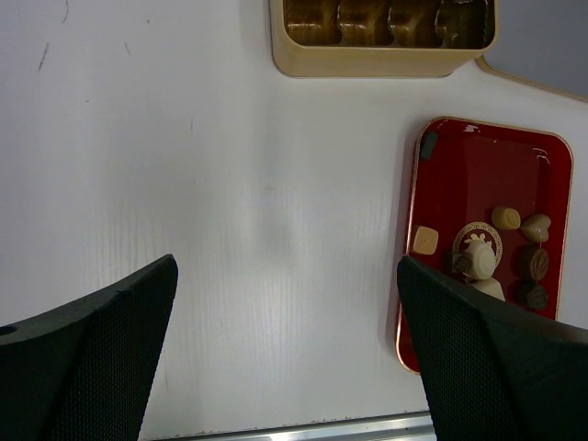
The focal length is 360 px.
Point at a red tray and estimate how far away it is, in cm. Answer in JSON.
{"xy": [482, 167], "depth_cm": 35.3}
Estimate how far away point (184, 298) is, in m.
0.31
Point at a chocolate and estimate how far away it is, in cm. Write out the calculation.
Position in the image: (534, 257)
Edges: (533, 245), (533, 280)
Size in pixels = 280 - 245 = 35 px
Real size: about 3.4 cm
Depth = focal length * real size / size in pixels = 360 * 3.4 / 35 = 35.0 cm
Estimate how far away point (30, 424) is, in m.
0.07
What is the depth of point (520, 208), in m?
0.36
